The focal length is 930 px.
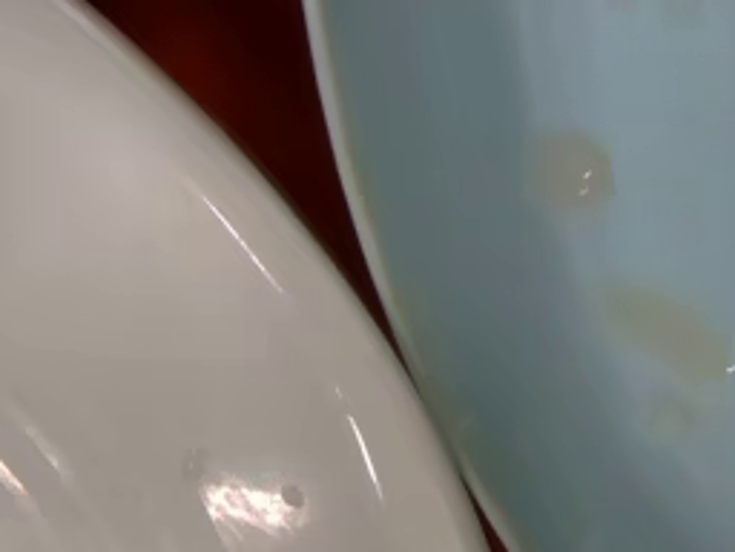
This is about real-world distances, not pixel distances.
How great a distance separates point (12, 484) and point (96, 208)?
1.45 inches

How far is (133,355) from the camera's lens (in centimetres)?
10.9

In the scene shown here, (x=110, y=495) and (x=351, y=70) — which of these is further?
(x=110, y=495)

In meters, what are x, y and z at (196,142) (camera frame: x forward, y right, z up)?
(0.102, -0.017, 0.014)

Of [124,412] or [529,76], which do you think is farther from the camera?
[124,412]

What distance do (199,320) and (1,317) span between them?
0.92 inches

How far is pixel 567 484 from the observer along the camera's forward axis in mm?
101

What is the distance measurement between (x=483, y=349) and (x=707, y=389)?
0.080ft

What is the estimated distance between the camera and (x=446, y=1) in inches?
3.42

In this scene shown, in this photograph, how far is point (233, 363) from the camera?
10.6 centimetres

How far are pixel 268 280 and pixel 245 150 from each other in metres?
0.01

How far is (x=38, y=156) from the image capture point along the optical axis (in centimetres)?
10.6

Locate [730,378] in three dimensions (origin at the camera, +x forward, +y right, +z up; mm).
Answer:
(94, 39, -11)

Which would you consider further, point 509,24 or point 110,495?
point 110,495

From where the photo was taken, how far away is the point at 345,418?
0.10 metres

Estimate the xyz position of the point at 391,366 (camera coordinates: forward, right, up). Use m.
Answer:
(0.101, 0.003, -0.010)

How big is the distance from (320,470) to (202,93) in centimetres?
4.2

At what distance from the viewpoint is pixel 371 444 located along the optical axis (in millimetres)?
103

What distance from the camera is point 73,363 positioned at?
11.1cm

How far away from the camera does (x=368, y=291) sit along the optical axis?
0.10 m

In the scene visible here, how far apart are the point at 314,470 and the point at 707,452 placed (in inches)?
1.73
